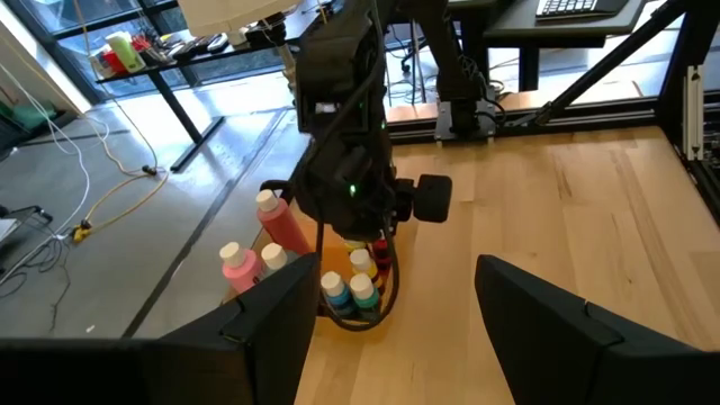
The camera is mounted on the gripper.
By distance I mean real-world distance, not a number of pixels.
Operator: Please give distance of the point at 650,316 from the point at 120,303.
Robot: 227.9 cm
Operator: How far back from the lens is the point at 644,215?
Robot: 54.5 cm
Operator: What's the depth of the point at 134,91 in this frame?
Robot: 427.8 cm
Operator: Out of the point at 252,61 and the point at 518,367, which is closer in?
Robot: the point at 518,367
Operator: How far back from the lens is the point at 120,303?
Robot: 195.0 cm
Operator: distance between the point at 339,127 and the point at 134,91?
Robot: 494.9 cm
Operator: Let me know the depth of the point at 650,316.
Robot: 44.3 cm
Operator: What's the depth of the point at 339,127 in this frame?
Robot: 33.0 cm
